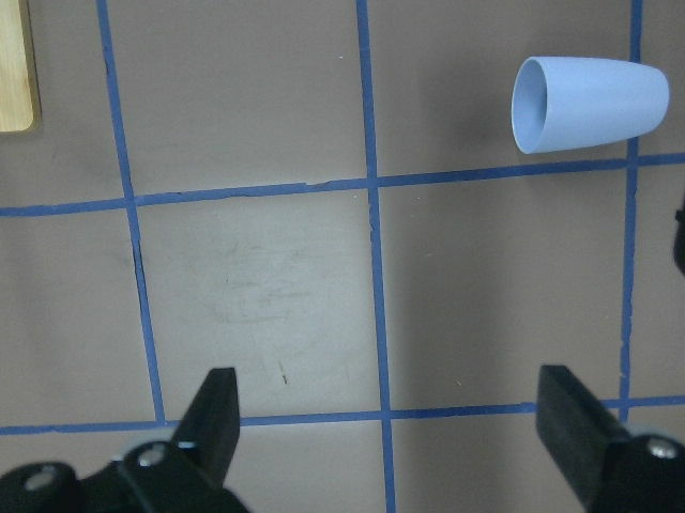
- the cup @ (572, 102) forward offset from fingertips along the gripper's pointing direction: 0.26 m.
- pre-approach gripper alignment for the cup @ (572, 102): Right by 0.15 m and up by 0.11 m.
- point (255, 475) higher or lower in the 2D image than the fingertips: Lower.
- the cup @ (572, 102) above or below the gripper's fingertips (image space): Above.
